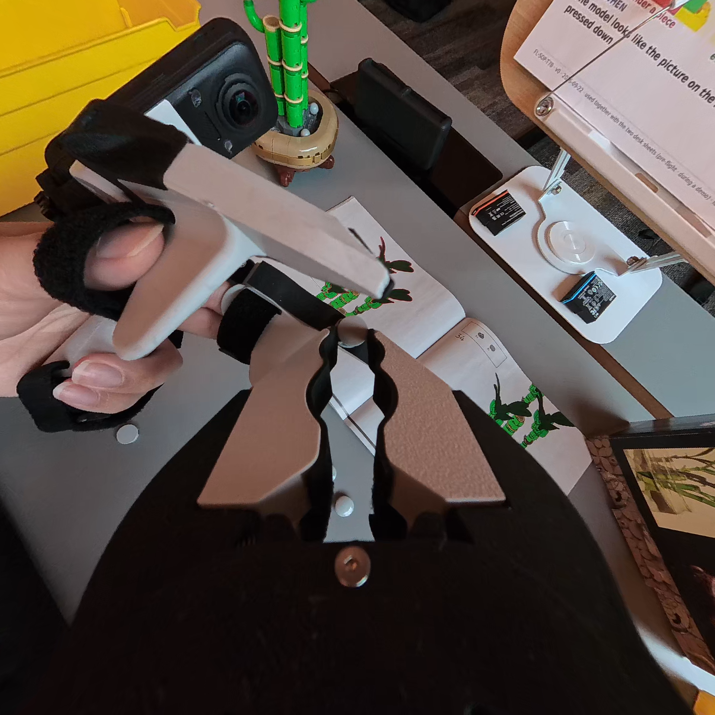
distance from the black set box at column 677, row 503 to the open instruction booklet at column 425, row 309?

257 millimeters.

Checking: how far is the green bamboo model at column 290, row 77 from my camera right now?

268 millimeters.

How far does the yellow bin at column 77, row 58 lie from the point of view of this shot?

244 millimeters.

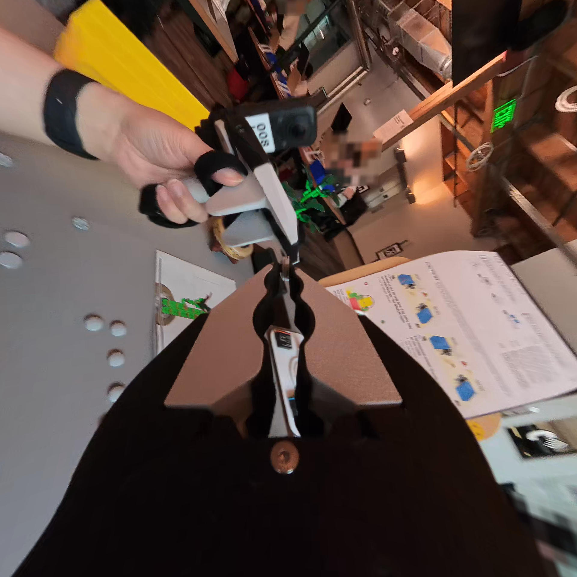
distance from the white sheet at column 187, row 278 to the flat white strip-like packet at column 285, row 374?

291 millimeters.

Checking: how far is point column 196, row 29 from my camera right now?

1358 millimeters.

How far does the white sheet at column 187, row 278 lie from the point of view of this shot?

428 millimeters.

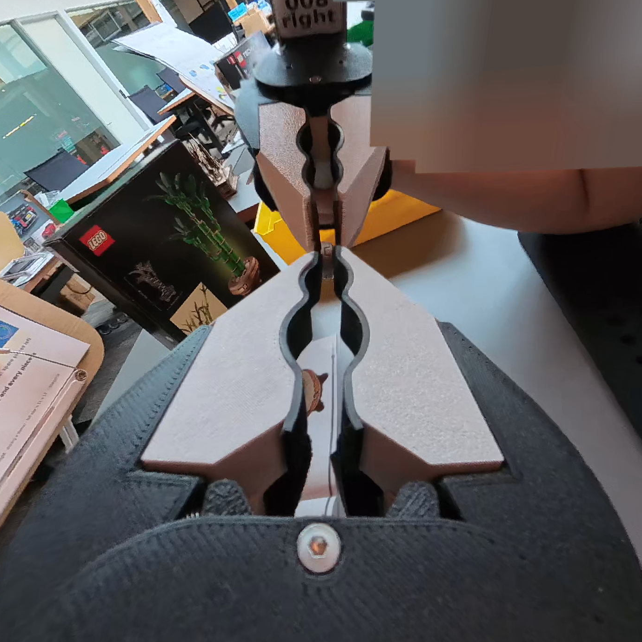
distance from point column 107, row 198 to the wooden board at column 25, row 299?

160 millimeters.

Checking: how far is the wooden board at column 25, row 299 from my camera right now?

444 millimeters.

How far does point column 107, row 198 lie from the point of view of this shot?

403 millimeters.

